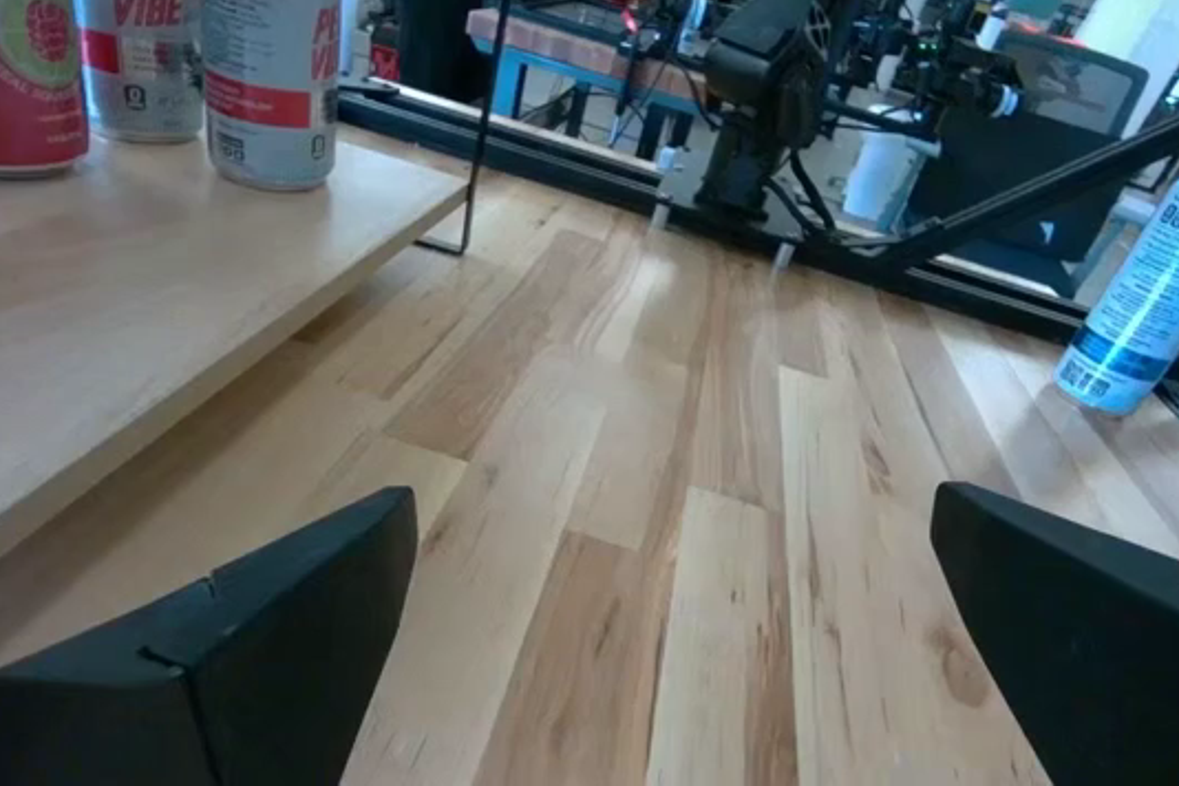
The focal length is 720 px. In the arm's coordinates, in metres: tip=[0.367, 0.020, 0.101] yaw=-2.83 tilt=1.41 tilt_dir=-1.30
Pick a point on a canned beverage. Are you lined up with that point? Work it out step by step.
Canned beverage: pixel (142, 76)
Spot straight below the gripper: below the image
Error right in the image ≈ -0.233 m
Error up in the image ≈ 0.272 m
Image right, in the arm's axes = (cos(yaw), sin(yaw)) = (cos(-2.83), sin(-2.83)) = (-0.952, -0.307)
Image up, in the arm's axes = (-sin(yaw), cos(yaw)) = (0.307, -0.952)
Move = error right · image right + error up · image up = -0.233 · (-0.952, -0.307) + 0.272 · (0.307, -0.952) = (0.305, -0.187) m
Target = tip + move = (0.367, 0.020) + (0.305, -0.187) = (0.672, -0.167) m
Length of the move = √(0.305² + (-0.187)²) = 0.358 m
Lined up (within 0.02 m)? 0.358 ≥ 0.02, so no
